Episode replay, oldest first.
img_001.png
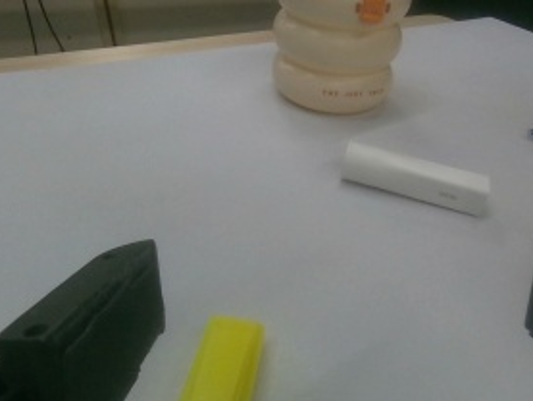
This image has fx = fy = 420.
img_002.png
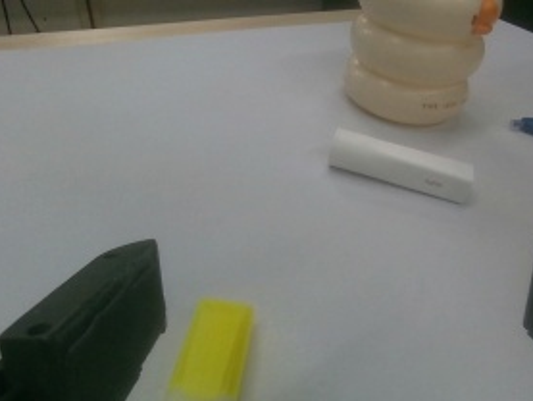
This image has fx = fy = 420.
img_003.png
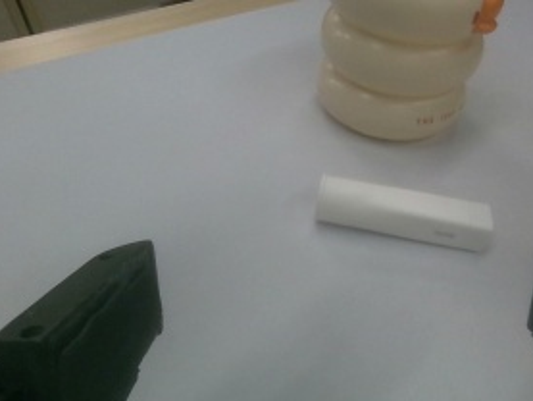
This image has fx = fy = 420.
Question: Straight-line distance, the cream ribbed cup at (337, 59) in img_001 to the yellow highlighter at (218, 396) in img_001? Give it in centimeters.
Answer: The estimated distance from the yellow highlighter at (218, 396) in img_001 to the cream ribbed cup at (337, 59) in img_001 is 24.9 cm.

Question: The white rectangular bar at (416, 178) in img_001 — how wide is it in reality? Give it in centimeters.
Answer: A gripper closing on the white rectangular bar at (416, 178) in img_001 needs an opening of about 2.3 cm.

